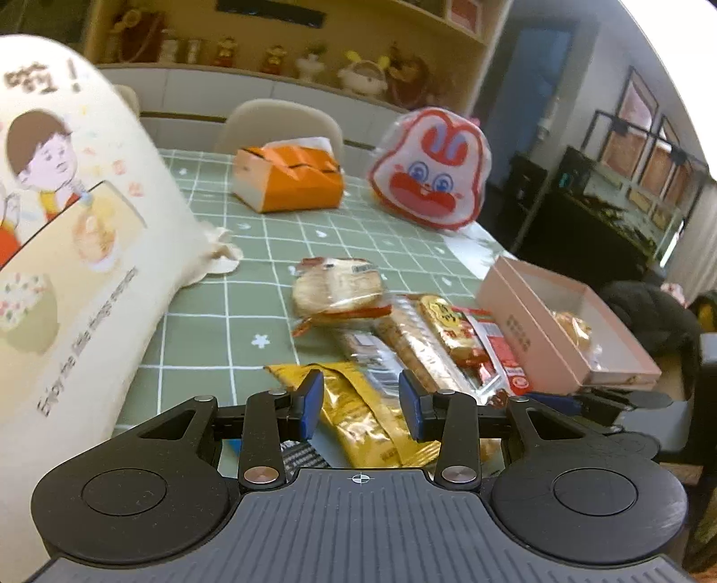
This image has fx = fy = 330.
**Which has the lower depth value, point (416, 69) or point (529, 114)?**
That's point (416, 69).

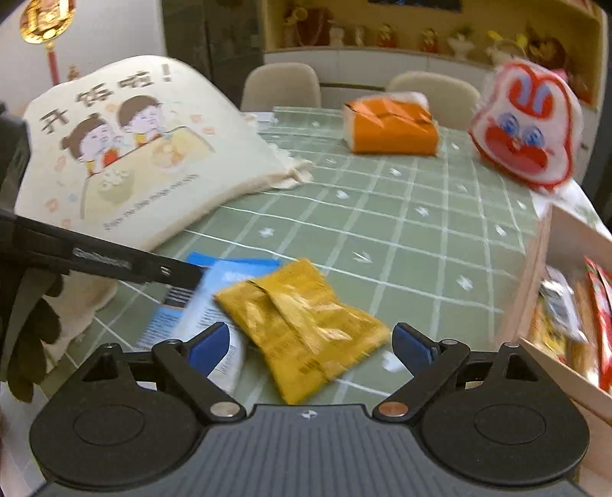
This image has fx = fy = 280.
**Which has the lower depth value, point (236, 22) or point (456, 273)?**
That's point (456, 273).

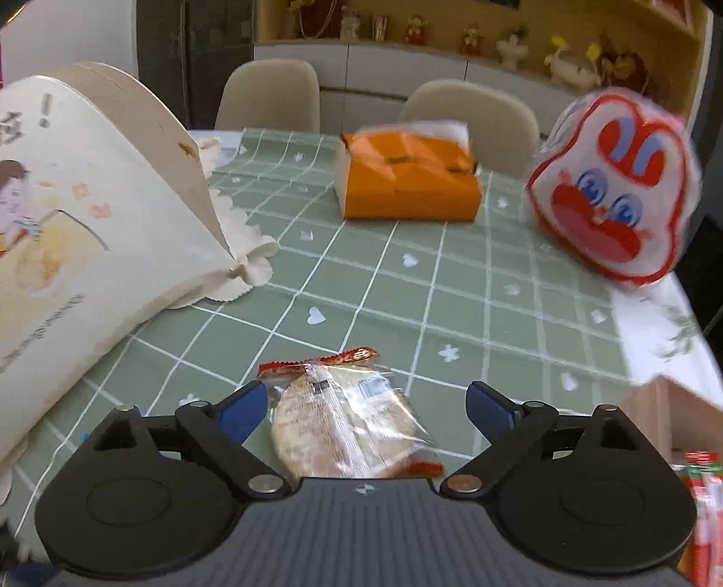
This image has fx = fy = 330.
**Which has the lower depth value, point (339, 250) or point (326, 129)?**
That's point (339, 250).

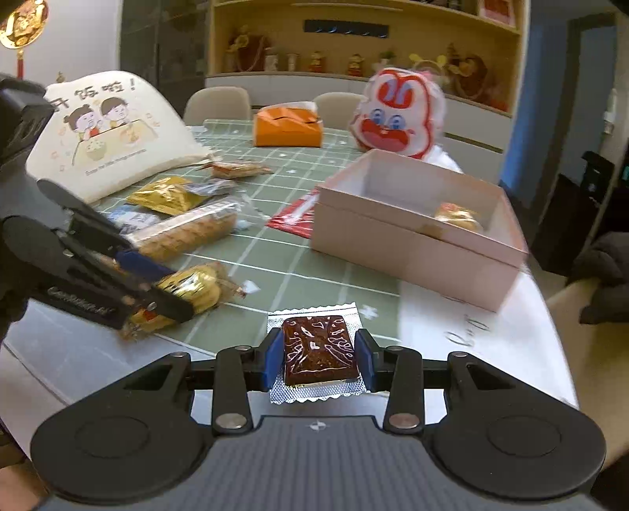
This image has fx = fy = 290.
**Which has the lower depth value, point (283, 299) or point (179, 318)?**
That's point (179, 318).

